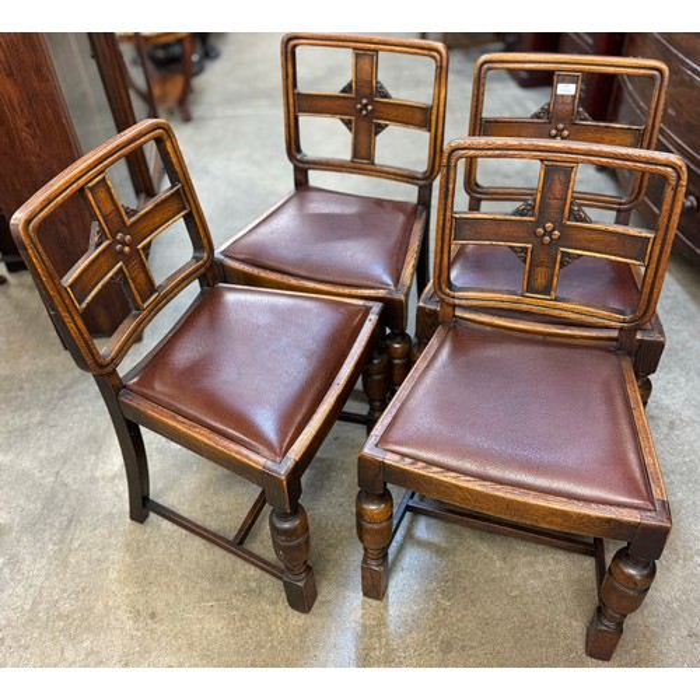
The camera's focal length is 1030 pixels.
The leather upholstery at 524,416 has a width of 0.38 m.
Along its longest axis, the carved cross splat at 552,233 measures 0.32 m.
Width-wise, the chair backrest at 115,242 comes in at 0.42 m.
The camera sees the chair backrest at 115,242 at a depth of 1.73 m.
